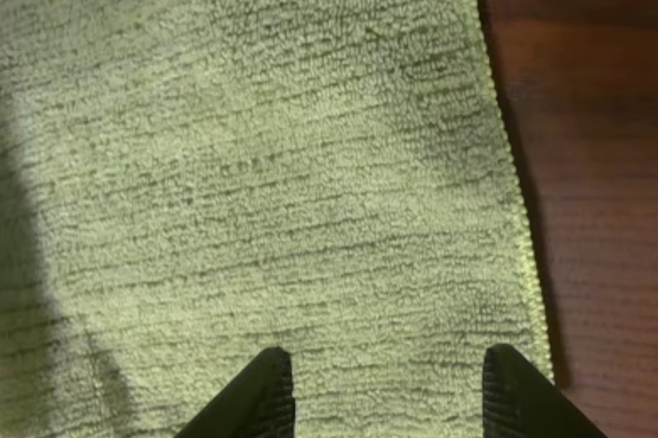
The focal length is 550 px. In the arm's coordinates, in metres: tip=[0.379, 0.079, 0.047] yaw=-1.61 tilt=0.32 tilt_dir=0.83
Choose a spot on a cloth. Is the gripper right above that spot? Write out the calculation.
Cloth: at (235, 138)
Going straight down, the gripper lands at: (433, 270)
Gap right in the image ≈ -0.056 m
Gap up in the image ≈ 0.034 m
Image right, in the arm's axes = (cos(yaw), sin(yaw)) = (cos(-1.61), sin(-1.61)) = (-0.039, -0.999)
Image up, in the arm's axes = (-sin(yaw), cos(yaw)) = (0.999, -0.039)
Move = gap right * image right + gap up * image up = -0.056 * (-0.039, -0.999) + 0.034 * (0.999, -0.039) = (0.036, 0.055) m
New position = tip + move = (0.379, 0.079) + (0.036, 0.055) = (0.415, 0.134) m
Distance to move = sqrt(0.036^2 + 0.055^2) = 0.066 m
Lined up (within 0.02 m)? 0.066 >= 0.02, so no
